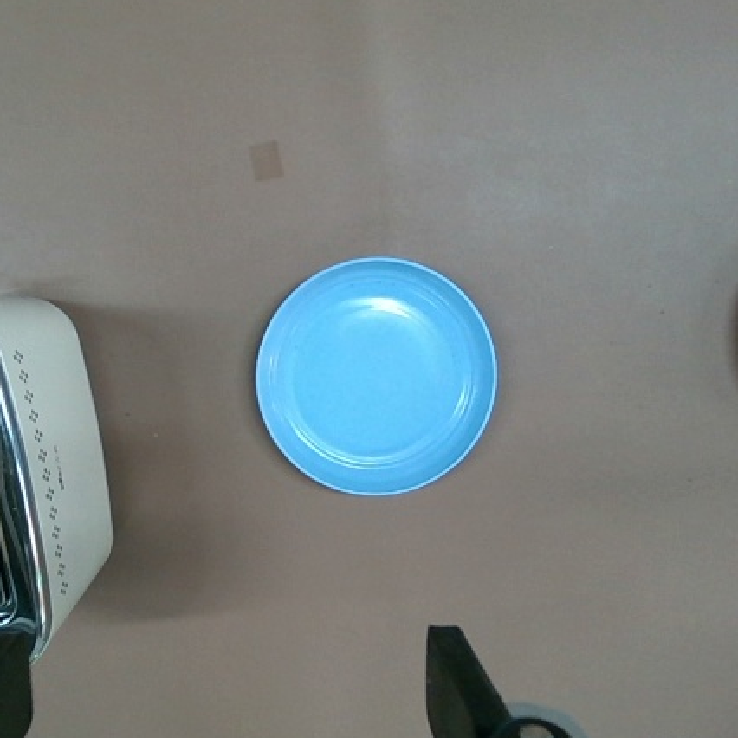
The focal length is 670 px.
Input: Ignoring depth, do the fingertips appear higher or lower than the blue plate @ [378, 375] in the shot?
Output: lower
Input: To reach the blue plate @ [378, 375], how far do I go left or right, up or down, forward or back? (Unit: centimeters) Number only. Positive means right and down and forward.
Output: (9.7, -3.9, 41.1)
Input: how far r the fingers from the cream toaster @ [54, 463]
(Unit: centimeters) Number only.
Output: 32.7
